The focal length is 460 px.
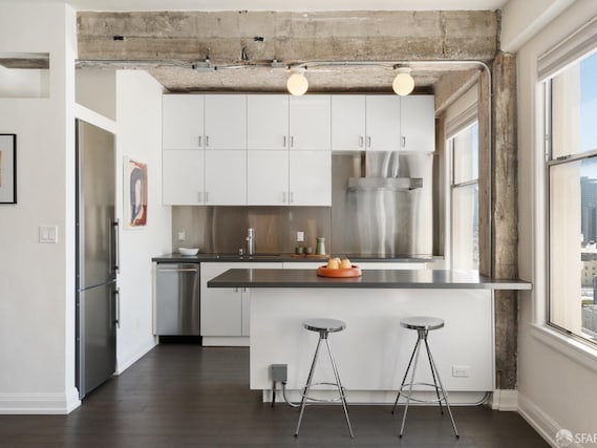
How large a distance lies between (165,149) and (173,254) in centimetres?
122

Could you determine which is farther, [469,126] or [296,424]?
[469,126]

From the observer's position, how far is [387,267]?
195 inches

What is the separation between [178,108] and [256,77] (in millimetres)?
981

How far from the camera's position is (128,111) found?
4.18 m

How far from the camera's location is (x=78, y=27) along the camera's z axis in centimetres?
334

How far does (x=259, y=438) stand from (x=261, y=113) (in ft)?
11.5

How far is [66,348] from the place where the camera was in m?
3.18

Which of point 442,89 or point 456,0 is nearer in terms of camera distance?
point 456,0

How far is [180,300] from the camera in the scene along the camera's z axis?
16.1 ft

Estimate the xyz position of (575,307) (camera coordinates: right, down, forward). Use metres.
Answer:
(1.61, 0.49, 2.69)

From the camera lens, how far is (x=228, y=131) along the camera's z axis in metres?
5.17

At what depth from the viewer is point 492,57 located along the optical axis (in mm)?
3355

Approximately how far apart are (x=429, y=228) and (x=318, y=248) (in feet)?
4.62

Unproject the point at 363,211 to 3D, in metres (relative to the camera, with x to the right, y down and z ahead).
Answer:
(0.80, -0.15, 5.61)

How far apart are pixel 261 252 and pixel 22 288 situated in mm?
2828

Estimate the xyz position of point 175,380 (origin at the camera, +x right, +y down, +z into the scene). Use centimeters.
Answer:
(-103, 132, 382)

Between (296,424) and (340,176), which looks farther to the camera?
(340,176)

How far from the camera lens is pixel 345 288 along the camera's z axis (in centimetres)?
303

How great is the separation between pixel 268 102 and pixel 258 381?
3.13 m

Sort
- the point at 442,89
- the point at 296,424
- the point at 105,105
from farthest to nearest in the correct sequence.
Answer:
the point at 442,89, the point at 105,105, the point at 296,424

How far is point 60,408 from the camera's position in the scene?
314 centimetres

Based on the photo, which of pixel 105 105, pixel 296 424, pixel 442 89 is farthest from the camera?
pixel 442 89
